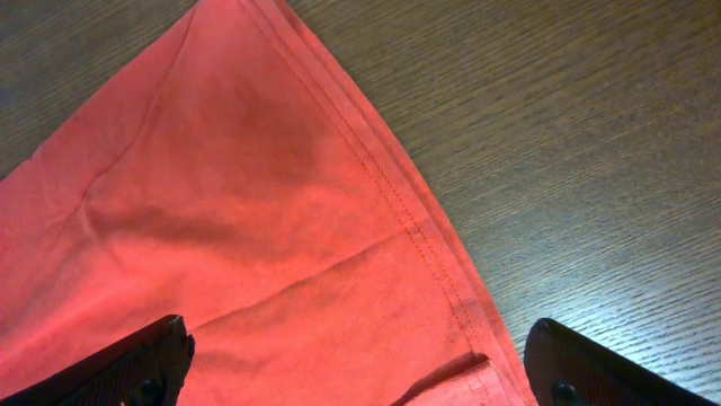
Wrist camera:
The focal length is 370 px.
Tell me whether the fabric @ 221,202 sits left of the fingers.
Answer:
Yep.
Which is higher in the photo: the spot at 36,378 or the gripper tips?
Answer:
The gripper tips.
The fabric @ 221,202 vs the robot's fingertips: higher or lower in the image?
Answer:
Higher.
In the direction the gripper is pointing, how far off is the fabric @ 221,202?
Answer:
11.0 centimeters.
